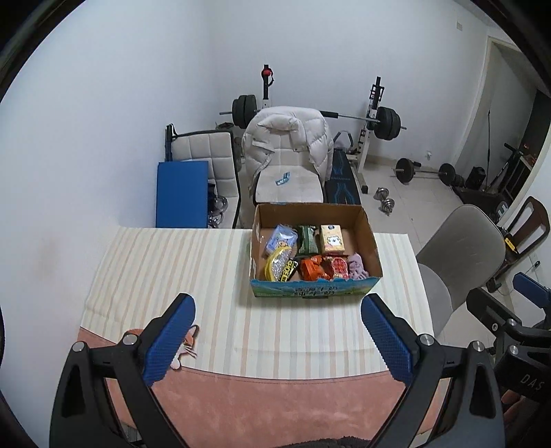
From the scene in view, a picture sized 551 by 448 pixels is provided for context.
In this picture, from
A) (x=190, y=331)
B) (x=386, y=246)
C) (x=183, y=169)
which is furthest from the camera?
(x=183, y=169)

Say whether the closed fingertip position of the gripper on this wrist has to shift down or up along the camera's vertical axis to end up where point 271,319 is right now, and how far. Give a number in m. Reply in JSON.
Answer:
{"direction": "down", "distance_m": 0.185}

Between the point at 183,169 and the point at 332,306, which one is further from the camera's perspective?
the point at 183,169

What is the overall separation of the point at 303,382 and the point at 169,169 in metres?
1.09

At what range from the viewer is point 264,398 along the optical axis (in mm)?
380

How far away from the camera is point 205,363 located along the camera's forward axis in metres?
0.43

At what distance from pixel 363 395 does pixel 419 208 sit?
195.4cm

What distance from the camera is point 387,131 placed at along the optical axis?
1473 mm

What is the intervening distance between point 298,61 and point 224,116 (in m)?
0.88

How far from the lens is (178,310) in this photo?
9.4cm

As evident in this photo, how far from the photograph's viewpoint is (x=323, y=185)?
1.46 metres

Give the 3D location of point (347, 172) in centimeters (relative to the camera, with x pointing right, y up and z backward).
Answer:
(62.3, 54.8, -175.4)

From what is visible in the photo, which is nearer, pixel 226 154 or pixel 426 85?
pixel 226 154

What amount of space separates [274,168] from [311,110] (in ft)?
1.55

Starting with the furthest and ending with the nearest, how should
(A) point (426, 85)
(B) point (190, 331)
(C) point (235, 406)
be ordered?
1. (A) point (426, 85)
2. (B) point (190, 331)
3. (C) point (235, 406)

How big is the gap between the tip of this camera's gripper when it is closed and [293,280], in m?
0.45

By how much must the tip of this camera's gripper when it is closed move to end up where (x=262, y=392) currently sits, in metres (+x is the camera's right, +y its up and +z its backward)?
(-0.035, -0.335, -0.259)

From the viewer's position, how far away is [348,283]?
47.8 cm

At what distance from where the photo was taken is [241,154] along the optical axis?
73.61 inches

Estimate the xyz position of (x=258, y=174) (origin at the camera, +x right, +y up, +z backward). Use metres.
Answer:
(-0.124, 0.394, -1.377)

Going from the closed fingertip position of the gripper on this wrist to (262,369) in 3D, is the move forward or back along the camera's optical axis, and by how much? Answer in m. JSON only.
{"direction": "forward", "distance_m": 0.298}

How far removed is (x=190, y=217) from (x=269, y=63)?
1542mm

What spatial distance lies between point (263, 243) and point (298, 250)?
112 mm

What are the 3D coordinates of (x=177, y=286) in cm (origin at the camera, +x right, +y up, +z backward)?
(-29.4, -15.5, -56.3)

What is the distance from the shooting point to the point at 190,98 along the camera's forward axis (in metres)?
1.13

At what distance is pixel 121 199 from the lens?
699mm

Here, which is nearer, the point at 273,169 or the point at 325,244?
the point at 325,244
